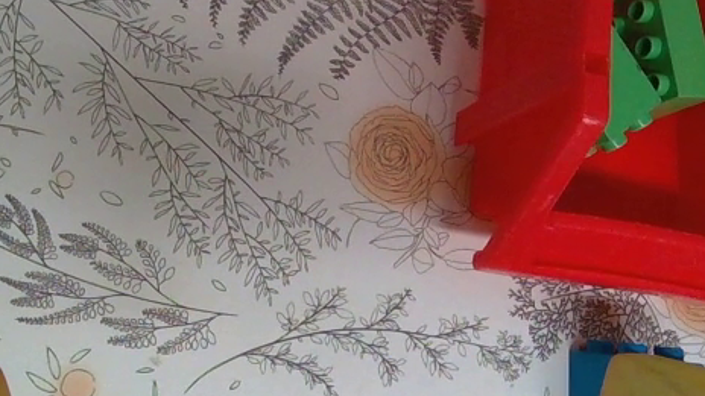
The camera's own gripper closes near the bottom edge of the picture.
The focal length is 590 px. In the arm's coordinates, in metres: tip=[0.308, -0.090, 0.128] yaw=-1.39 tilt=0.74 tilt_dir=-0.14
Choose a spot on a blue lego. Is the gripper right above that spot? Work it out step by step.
Blue lego: at (587, 361)
Going straight down, the gripper lands at: (212, 354)
Gap right in the image ≈ 0.140 m
Gap up in the image ≈ -0.006 m
Image right, in the arm's axes = (cos(yaw), sin(yaw)) = (cos(-1.39), sin(-1.39)) = (0.180, -0.984)
Image up, in the arm's axes = (-sin(yaw), cos(yaw)) = (0.984, 0.180)
Move = gap right * image right + gap up * image up = 0.140 * (0.180, -0.984) + (-0.006) * (0.984, 0.180) = (0.019, -0.139) m
New position = tip + move = (0.308, -0.090) + (0.019, -0.139) = (0.327, -0.229) m
Length of the move = sqrt(0.019^2 + (-0.139)^2) = 0.140 m
Lined up (within 0.02 m)? 0.140 >= 0.02, so no
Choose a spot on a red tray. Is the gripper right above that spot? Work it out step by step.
Red tray: at (672, 211)
Going straight down, the gripper lands at: (212, 354)
Gap right in the image ≈ 0.197 m
Gap up in the image ≈ 0.053 m
Image right, in the arm's axes = (cos(yaw), sin(yaw)) = (cos(-1.39), sin(-1.39)) = (0.180, -0.984)
Image up, in the arm's axes = (-sin(yaw), cos(yaw)) = (0.984, 0.180)
Move = gap right * image right + gap up * image up = 0.197 * (0.180, -0.984) + 0.053 * (0.984, 0.180) = (0.088, -0.184) m
New position = tip + move = (0.308, -0.090) + (0.088, -0.184) = (0.396, -0.274) m
Length of the move = sqrt(0.088^2 + (-0.184)^2) = 0.204 m
Lined up (within 0.02 m)? 0.204 >= 0.02, so no
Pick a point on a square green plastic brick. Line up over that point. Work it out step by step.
Square green plastic brick: at (655, 2)
Going straight down, the gripper lands at: (212, 354)
Gap right in the image ≈ 0.171 m
Gap up in the image ≈ 0.133 m
Image right, in the arm's axes = (cos(yaw), sin(yaw)) = (cos(-1.39), sin(-1.39)) = (0.180, -0.984)
Image up, in the arm's axes = (-sin(yaw), cos(yaw)) = (0.984, 0.180)
Move = gap right * image right + gap up * image up = 0.171 * (0.180, -0.984) + 0.133 * (0.984, 0.180) = (0.162, -0.144) m
New position = tip + move = (0.308, -0.090) + (0.162, -0.144) = (0.470, -0.234) m
Length of the move = sqrt(0.162^2 + (-0.144)^2) = 0.217 m
Lined up before the move (within 0.02 m)? 0.217 >= 0.02, so no
